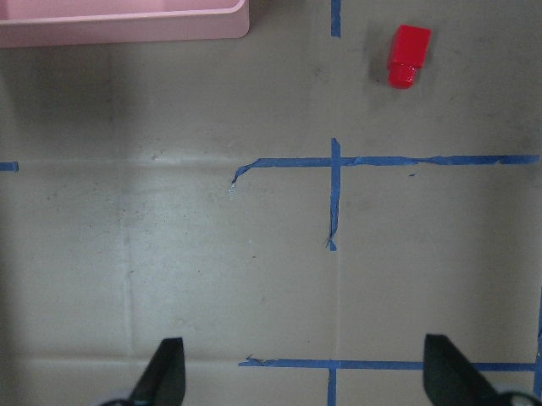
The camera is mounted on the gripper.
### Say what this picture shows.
A gripper's view of a grey-brown surface marked with strips of blue tape, with a small red object and part of a pink container near the top.

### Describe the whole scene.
Two dark gripper fingers reach in from the bottom edge over a flat, scuffed grey-brown surface. Strips of blue tape form lines and crossings on it, some with torn or curled ends. A small red object lies at the upper right, and part of a pink container shows at the upper left.

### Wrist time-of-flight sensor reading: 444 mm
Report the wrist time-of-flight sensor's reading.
444 mm

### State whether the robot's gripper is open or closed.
The gripper is open.

### Distance of the spot at pixel (359, 393) from the lens (mm)?
~472 millimeters.

### Depth estimate for the spot at pixel (94, 381), please. Report lengths in mm.
~491 millimeters.

### How far is the red block at (408, 54) from where the picture was taken (mm)?
~392 millimeters.

